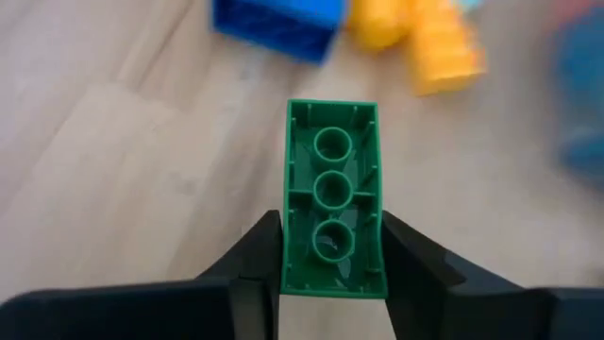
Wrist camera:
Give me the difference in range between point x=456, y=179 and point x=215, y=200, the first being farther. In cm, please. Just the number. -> 2.9
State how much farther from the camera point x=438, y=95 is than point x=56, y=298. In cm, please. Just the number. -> 14.2
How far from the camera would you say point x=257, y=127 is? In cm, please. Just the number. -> 14.8
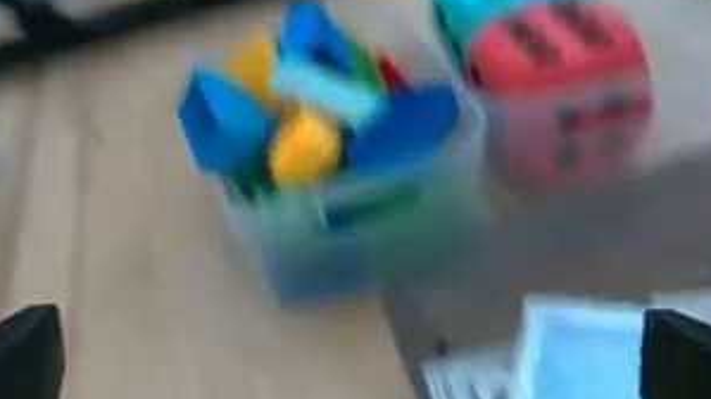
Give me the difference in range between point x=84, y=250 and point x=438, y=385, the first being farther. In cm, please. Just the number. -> 15.2
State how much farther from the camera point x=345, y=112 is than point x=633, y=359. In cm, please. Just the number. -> 10.9
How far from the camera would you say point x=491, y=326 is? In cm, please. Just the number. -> 34.6
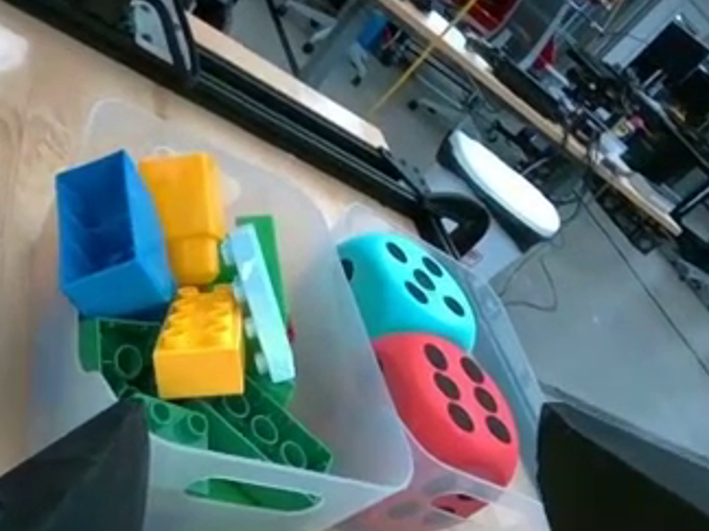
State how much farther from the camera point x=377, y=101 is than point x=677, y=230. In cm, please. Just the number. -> 118.5
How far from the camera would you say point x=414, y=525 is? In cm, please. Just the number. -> 34.3
